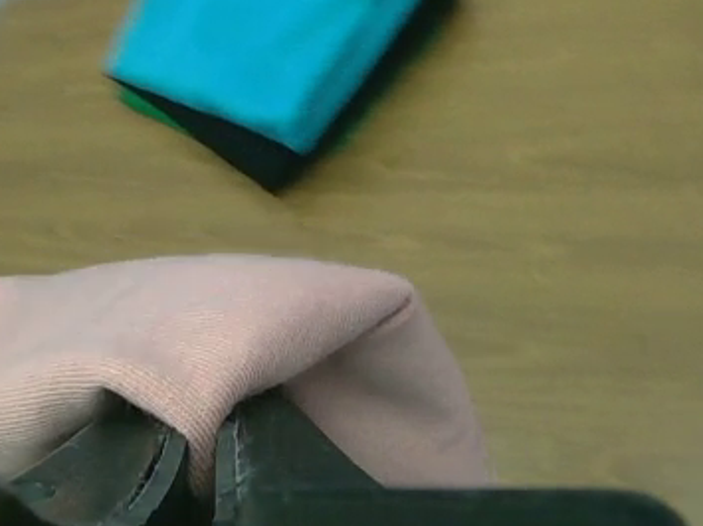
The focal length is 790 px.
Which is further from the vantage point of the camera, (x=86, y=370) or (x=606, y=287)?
(x=606, y=287)

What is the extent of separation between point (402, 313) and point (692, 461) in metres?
0.382

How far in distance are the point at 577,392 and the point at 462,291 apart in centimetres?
10.0

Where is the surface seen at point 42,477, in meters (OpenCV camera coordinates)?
(-0.031, 0.021, 0.075)

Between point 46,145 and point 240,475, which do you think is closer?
point 240,475

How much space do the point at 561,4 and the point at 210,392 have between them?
60.1 cm

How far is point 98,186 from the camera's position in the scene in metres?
0.711

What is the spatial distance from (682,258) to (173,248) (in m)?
0.378

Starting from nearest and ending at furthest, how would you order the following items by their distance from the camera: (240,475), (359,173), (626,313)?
(240,475) < (626,313) < (359,173)

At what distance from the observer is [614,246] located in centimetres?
53.4

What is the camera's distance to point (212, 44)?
62.4cm

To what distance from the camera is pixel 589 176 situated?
1.839ft

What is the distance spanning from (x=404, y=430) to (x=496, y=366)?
379mm

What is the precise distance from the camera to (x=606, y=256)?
1.751 feet

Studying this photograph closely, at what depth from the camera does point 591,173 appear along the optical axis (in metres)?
0.561

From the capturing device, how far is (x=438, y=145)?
610 mm

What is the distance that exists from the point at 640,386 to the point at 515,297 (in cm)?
9.3

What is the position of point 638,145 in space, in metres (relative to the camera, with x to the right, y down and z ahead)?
(0.193, -0.080, 0.559)

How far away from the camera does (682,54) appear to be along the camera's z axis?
1.895 ft

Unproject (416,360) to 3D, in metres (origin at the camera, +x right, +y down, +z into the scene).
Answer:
(0.012, 0.019, 0.155)

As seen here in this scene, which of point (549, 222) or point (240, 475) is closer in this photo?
point (240, 475)

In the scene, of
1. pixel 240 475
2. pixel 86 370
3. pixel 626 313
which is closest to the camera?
pixel 240 475

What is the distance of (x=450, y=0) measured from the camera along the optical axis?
2.082ft
